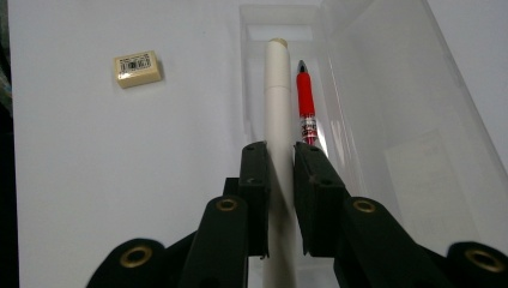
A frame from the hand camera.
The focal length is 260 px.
- If the robot finishes with the red pen @ <306, 102> and moves on to the small cream eraser @ <137, 67>, is its sideways motion in the image to the left or right?
A. left
B. right
- A
- Along the camera's left-right direction, which way would the small cream eraser @ <137, 67> have to move to get closer to the red pen @ <306, 102>: right or left?
A. right
B. left
- A
